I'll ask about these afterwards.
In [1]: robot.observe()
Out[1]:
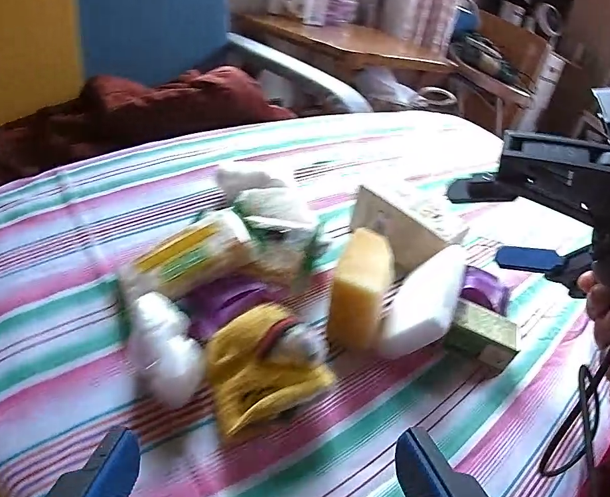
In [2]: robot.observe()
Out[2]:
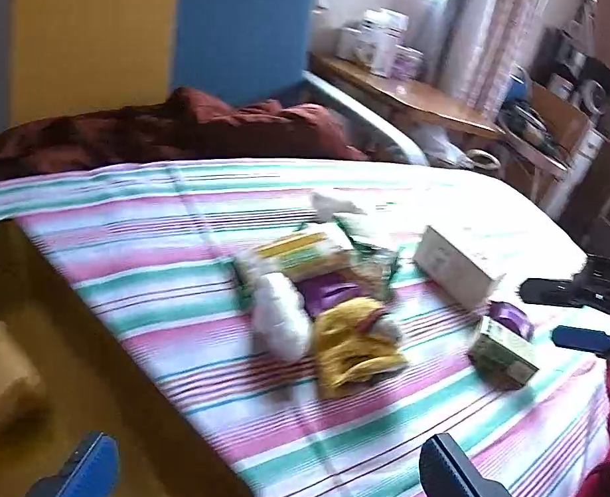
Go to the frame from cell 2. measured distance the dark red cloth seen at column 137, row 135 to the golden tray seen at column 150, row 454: 0.670 m
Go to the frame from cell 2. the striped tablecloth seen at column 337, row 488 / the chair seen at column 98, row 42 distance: 0.944 m
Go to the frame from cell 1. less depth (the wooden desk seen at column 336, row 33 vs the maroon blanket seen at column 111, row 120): the maroon blanket
